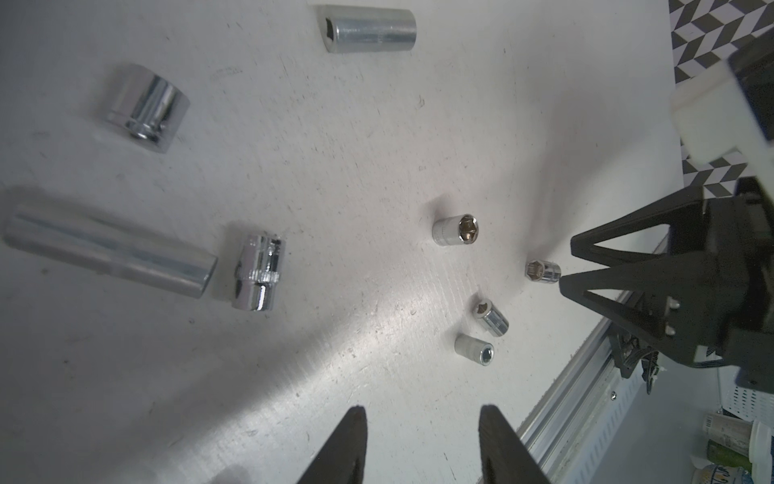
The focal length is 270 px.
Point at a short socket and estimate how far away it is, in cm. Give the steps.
Pixel: (455, 230)
Opposite edges: (432, 231), (478, 228)
Apparent span = sqrt((478 - 432)**2 + (231 - 228)**2) = 46 px
Actual span ~ 2.7 cm
Distance from the camera = focal length * actual span / apparent span = 270 * 2.7 / 46 = 15.8 cm
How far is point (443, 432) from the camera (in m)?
0.180
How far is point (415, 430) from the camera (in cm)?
16.9
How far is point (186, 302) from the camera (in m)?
0.106
